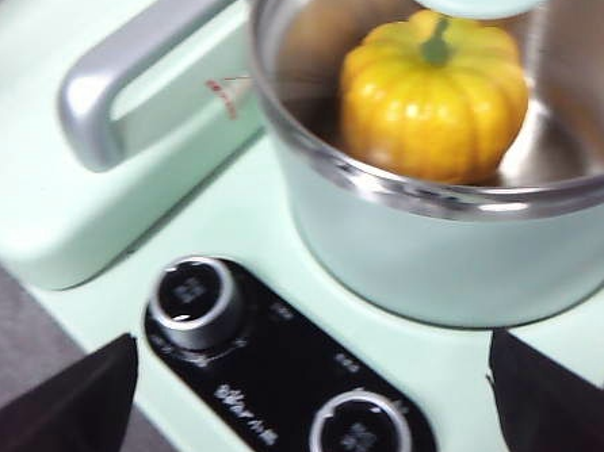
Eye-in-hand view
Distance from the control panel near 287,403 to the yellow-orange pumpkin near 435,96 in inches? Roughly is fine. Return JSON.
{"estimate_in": 5}
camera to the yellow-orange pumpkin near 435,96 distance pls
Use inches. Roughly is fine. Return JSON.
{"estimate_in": 9}
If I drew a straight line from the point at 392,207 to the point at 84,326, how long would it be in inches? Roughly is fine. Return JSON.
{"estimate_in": 6}
